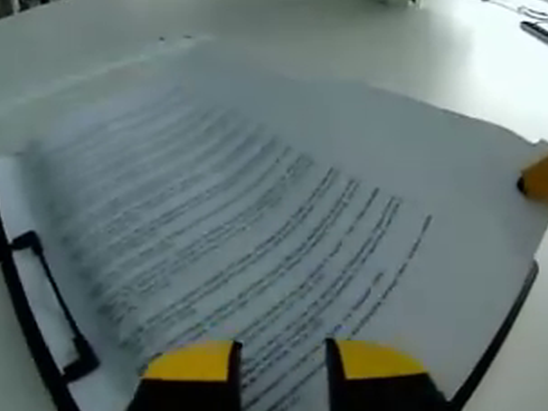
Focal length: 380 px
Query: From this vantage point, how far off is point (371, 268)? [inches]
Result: 6.7 in
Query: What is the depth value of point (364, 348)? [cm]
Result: 10.3 cm
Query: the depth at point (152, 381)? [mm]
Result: 89 mm
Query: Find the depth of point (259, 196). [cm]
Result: 21.2 cm
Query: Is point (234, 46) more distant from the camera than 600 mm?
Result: no
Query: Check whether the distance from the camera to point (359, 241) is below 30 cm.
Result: yes
